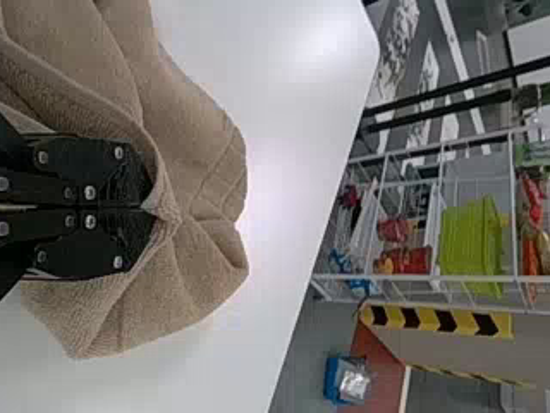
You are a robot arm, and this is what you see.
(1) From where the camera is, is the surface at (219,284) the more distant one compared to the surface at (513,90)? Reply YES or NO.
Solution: NO.
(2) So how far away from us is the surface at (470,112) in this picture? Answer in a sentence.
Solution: From the viewpoint of this photo, the surface at (470,112) is 560 cm away.
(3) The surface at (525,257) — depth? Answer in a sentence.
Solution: The camera is separated from the surface at (525,257) by 127 cm.
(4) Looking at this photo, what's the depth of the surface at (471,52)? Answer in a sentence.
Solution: The surface at (471,52) is at a depth of 611 cm.
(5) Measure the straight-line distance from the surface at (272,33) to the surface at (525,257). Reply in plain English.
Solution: Straight-line distance, the surface at (272,33) to the surface at (525,257): 124 cm.
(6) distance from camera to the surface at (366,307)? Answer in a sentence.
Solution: From the viewpoint of this photo, the surface at (366,307) is 226 cm away.
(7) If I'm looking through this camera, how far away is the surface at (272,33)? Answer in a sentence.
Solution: The distance from the camera to the surface at (272,33) is 50 cm.
